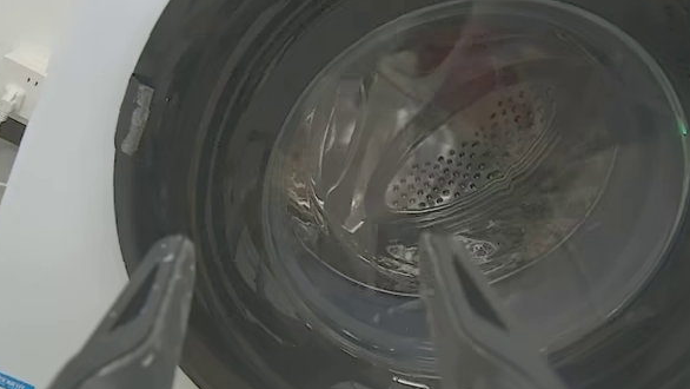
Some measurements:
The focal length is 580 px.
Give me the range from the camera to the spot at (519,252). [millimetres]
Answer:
516 mm
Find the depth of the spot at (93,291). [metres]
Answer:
0.470 m
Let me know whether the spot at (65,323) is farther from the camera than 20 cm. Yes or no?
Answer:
Yes
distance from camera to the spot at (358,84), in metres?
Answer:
0.429 m
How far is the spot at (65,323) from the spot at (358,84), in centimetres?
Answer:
32.2 cm
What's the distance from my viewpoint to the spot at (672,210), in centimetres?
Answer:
43.5 cm
